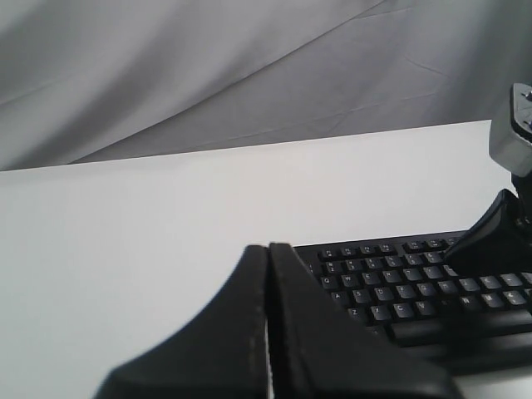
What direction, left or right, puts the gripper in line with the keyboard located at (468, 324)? Horizontally, the keyboard located at (468, 324) is offset from the gripper to the right.
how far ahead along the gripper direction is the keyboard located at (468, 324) The forward offset of the keyboard located at (468, 324) from the gripper's fingertips along the approach axis is 0.16 meters.
